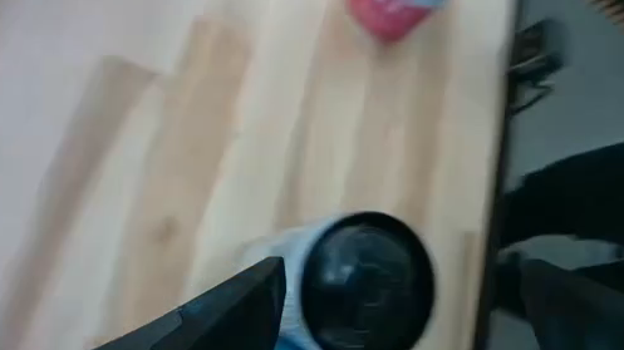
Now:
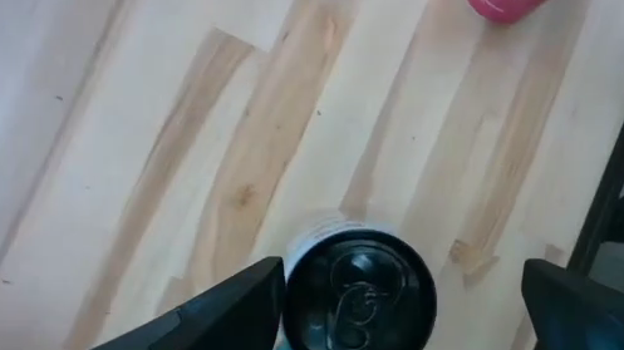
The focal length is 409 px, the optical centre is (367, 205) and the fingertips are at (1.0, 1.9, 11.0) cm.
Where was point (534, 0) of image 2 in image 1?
[418, 17]
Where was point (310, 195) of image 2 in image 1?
[239, 222]
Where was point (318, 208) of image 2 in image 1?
[249, 234]
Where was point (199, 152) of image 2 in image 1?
[105, 187]
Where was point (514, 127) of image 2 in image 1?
[415, 134]
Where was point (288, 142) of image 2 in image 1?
[207, 167]
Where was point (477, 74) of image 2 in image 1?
[375, 90]
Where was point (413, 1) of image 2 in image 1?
[309, 25]
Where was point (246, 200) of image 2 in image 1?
[169, 233]
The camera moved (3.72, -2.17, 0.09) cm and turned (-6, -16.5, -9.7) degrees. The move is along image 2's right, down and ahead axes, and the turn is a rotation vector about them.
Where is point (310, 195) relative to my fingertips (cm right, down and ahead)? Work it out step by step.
Match in image 1: (239, 222)
Lens distortion: small
With the camera's turn undone = (239, 222) rotated by (6, 16.5, 9.7) degrees = (363, 168)
Shift in x = 363 − 310 = 53 px
Pixels from centre = 363 − 367 = -4 px
Depth = (focal length × move right − pixels from centre × move ahead) / shift = (409 × 3.72 − (-4) × 0.09) / 53 = (1521.48 − (-0.36)) / 53 = 1521.84 / 53 = 28.7 cm
Right of the camera = (x − centre x) × depth / focal length = (310 − 367) × 28.7 / 409 = -4.0 cm
Down from the camera = (y − centre y) × depth / focal length = (195 − 205) × 28.7 / 409 = -0.7 cm
From the fingertips = (right, down, depth) − fingertips = (-4.0, -0.7, 28.7) − (1.0, 1.9, 11.0) = (-5.0, -2.6, 17.7) cm
If I closed now, would that point be between the fingertips? no
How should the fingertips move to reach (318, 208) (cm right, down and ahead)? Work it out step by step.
Match in image 1: (249, 234)
Lens distortion: small
With the camera's turn undone = (249, 234) rotated by (6, 16.5, 9.7) degrees = (370, 181)
Shift in x = 370 − 318 = 52 px
Pixels from centre = 370 − 367 = 3 px
Depth = (focal length × move right − pixels from centre × move ahead) / shift = (409 × 3.72 − 3 × 0.09) / 52 = (1521.48 − 0.27) / 52 = 1521.21 / 52 = 29.3 cm
Right of the camera = (x − centre x) × depth / focal length = (318 − 367) × 29.3 / 409 = -3.5 cm
Down from the camera = (y − centre y) × depth / focal length = (208 − 205) × 29.3 / 409 = 0.2 cm
From the fingertips = (right, down, depth) − fingertips = (-3.5, 0.2, 29.3) − (1.0, 1.9, 11.0) = (-4.5, -1.7, 18.3) cm
If I closed now, would that point be between the fingertips? no
